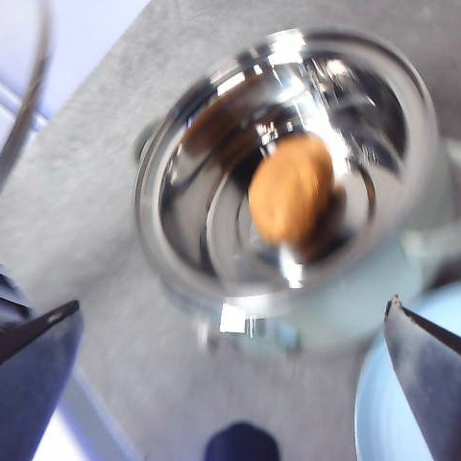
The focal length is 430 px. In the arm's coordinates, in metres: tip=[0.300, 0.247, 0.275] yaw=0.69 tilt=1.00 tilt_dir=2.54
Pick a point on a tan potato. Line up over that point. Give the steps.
Tan potato: pixel (291, 186)
Spot straight below the gripper: (361, 429)
Gap right in the image ≈ -0.014 m
Gap up in the image ≈ 0.165 m
Image right, in the arm's axes = (cos(yaw), sin(yaw)) = (cos(0.69), sin(0.69)) = (0.771, 0.637)
Image up, in the arm's axes = (-sin(yaw), cos(yaw)) = (-0.637, 0.771)
Move = gap right × image right + gap up × image up = -0.014 × (0.771, 0.637) + 0.165 × (-0.637, 0.771) = (-0.116, 0.118) m
Target = tip + move = (0.300, 0.247) + (-0.116, 0.118) = (0.184, 0.365) m
Distance to move = √((-0.116)² + 0.118²) = 0.165 m
Lined up before the move (within 0.02 m)? 0.165 ≥ 0.02, so no
